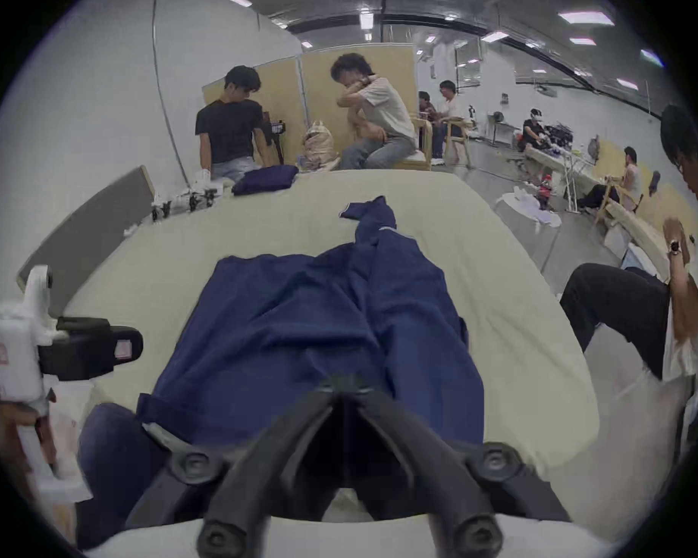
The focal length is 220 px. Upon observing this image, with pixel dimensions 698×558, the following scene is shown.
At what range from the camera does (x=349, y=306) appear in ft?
1.099

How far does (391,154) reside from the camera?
1197 mm

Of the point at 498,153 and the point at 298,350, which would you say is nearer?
the point at 298,350

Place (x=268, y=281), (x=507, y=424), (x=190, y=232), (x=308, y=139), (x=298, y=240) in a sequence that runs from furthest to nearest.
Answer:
(x=308, y=139) > (x=190, y=232) > (x=298, y=240) > (x=268, y=281) > (x=507, y=424)

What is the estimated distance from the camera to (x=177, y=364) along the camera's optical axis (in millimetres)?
274

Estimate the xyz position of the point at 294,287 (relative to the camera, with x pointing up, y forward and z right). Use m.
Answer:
(-0.016, 0.381, -0.099)

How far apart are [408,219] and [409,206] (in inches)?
3.56

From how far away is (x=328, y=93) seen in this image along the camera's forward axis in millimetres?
1434

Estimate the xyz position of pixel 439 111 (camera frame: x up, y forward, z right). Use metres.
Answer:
(2.465, 2.367, 1.337)

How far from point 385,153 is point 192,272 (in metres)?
1.221

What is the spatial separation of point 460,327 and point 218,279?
1.646 ft

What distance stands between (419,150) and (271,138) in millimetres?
1245

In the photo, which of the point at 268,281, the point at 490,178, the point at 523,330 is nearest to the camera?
the point at 523,330

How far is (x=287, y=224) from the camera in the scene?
0.610 m

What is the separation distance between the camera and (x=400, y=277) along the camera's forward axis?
37.2cm

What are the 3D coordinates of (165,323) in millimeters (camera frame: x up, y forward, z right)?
(-100, 364, -415)

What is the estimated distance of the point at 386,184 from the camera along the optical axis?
79.7cm

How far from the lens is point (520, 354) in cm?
26.7

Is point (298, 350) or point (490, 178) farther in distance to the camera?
point (490, 178)

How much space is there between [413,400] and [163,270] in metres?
0.753

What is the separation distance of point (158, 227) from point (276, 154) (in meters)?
1.302

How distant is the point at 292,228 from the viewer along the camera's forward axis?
0.592 m

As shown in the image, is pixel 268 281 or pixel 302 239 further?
pixel 302 239
